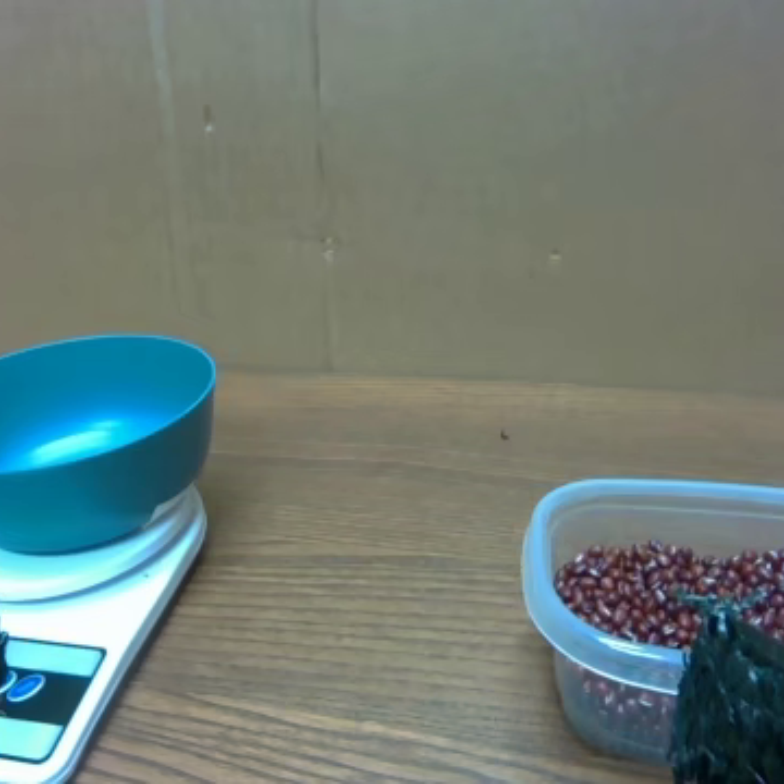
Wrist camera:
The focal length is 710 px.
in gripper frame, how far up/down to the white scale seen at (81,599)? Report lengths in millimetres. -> down by 170 mm
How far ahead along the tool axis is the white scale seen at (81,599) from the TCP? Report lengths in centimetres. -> 20.2 cm
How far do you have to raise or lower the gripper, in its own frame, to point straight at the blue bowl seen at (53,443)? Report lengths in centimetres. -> down by 14.7 cm
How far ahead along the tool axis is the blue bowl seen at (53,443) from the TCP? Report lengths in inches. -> 12.6 in
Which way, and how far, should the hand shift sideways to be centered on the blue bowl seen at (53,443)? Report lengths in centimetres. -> left by 19.1 cm
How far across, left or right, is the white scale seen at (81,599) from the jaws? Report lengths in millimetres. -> left by 134 mm
